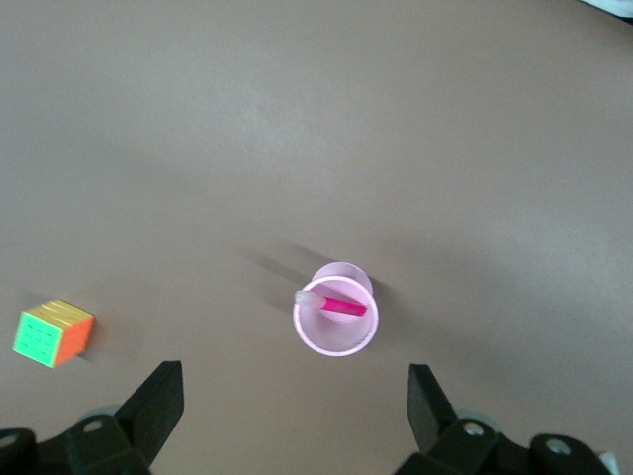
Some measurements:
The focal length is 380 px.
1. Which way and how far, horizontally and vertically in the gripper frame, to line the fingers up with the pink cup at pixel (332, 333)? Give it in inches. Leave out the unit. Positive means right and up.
(1.0, -3.0)
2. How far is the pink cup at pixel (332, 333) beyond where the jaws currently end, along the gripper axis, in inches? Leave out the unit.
11.6
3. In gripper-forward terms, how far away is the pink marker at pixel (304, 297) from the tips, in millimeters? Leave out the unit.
237
